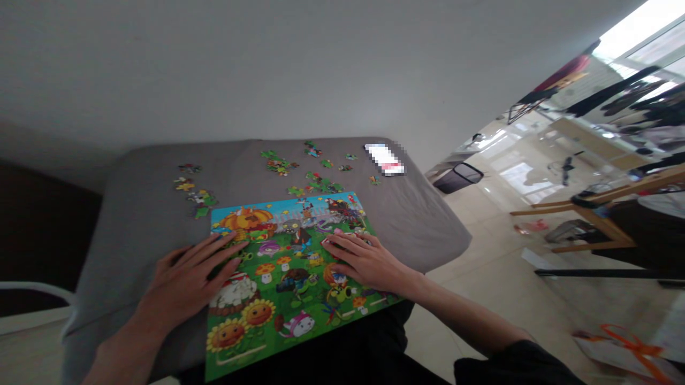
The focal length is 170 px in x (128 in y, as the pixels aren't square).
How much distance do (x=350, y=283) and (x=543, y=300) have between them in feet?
4.935

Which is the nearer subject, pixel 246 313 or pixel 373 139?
pixel 246 313

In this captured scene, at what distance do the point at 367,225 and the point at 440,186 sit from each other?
126.4cm

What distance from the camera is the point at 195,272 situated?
9.24 inches

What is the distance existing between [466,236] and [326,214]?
0.347 meters

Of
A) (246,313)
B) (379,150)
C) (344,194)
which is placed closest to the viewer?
(246,313)

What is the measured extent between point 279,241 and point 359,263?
0.154 m

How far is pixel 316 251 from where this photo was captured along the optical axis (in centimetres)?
32.2

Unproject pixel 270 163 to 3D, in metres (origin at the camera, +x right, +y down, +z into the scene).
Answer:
(-0.188, -0.099, 0.421)

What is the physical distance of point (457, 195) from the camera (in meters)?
1.441

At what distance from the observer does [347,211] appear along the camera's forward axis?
389 mm

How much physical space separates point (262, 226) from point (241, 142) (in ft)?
0.985

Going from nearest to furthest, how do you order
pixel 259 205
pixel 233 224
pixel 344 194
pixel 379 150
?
1. pixel 233 224
2. pixel 259 205
3. pixel 344 194
4. pixel 379 150

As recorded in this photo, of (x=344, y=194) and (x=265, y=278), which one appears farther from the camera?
(x=344, y=194)

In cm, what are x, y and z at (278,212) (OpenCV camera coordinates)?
(-14.2, 5.2, 35.2)

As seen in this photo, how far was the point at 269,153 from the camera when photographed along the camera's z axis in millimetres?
437

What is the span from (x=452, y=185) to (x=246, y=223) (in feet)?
4.732

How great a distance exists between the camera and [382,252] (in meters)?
0.306

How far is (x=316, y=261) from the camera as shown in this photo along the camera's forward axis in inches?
12.17

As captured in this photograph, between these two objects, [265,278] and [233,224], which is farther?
[233,224]

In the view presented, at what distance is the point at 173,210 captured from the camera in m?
0.305

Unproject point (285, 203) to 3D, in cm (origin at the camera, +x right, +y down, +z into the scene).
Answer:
(-13.4, 2.9, 36.8)

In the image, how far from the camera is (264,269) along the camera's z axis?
0.934 ft
